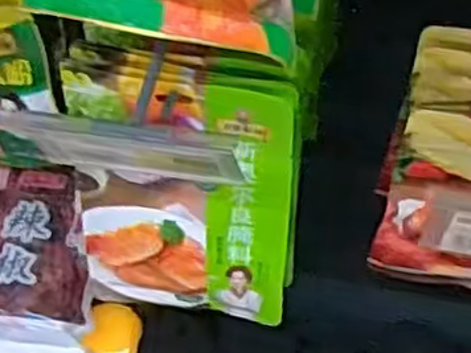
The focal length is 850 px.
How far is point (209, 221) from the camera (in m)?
0.47
